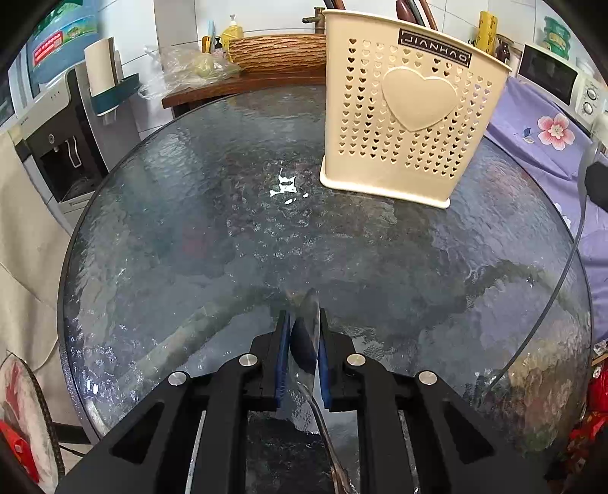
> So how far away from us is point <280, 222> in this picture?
18.3cm.
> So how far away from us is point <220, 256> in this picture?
16.3cm.
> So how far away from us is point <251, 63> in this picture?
53.3cm.
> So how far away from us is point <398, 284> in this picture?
15.1cm.
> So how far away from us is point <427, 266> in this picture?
16.0cm.
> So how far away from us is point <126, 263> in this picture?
15.7cm.
